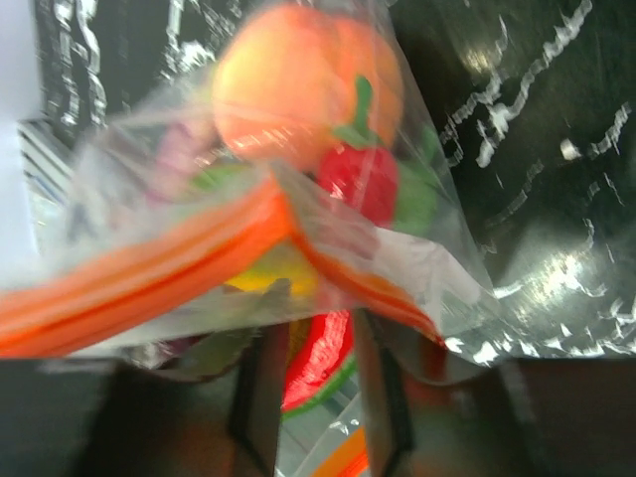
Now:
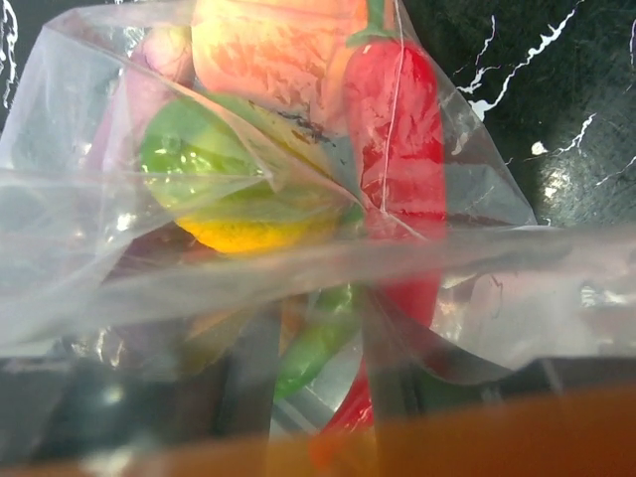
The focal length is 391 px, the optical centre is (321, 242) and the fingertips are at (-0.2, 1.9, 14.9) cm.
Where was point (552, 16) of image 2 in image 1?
[566, 11]
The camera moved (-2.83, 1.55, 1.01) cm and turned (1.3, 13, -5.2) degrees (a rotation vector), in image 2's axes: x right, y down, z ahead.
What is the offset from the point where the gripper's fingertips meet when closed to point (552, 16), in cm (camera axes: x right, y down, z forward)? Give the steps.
Match in image 1: (566, 11)
Lens distortion: small
Corrected for the turn = (566, 11) rotated by (-1.3, -13, 5.2) degrees = (471, 63)
Shift in x = 471 − 552 = -81 px
Pixels from centre = 471 − 321 = 150 px
Depth = (focal length × move right − pixels from centre × move ahead) / shift = (391 × (-2.83) − 150 × 1.01) / (-81) = (-1106.53 − 151.5) / (-81) = -1258.03 / (-81) = 15.5 cm
Right of the camera ≈ 9.2 cm
Down from the camera ≈ -9.1 cm
Offset = (right, down, depth) − fingertips = (9.2, -9.1, 15.5) − (-0.2, 1.9, 14.9) = (9.4, -11.0, 0.6) cm
Between the fingers? no
